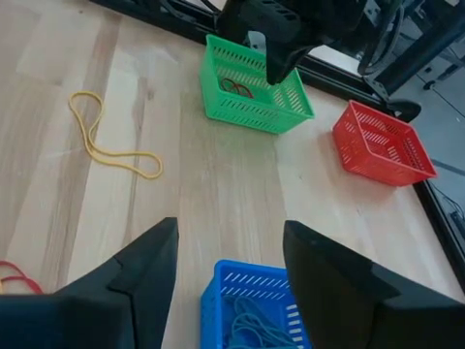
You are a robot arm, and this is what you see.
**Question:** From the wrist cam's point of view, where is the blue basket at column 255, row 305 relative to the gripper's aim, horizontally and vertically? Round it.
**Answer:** right by 4 centimeters / down by 16 centimeters

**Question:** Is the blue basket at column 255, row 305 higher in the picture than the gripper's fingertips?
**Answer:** no

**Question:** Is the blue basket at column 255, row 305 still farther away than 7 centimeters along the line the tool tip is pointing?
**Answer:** yes

